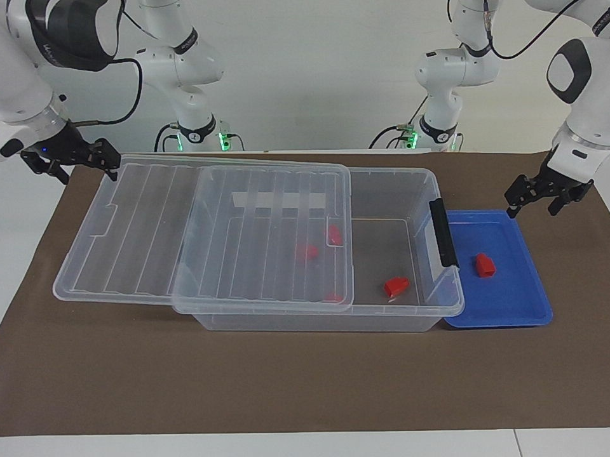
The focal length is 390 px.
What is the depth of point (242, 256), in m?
0.815
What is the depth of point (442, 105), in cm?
121.2
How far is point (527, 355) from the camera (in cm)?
88.1
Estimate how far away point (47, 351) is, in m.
0.866
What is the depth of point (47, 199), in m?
1.113
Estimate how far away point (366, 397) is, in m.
0.825
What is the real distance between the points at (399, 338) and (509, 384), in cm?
24.8
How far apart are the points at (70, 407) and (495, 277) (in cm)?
100.7
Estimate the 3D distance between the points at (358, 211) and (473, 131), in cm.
121.3
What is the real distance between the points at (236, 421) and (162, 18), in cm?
95.8
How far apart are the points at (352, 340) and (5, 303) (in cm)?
82.8
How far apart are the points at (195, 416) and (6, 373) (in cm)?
42.7
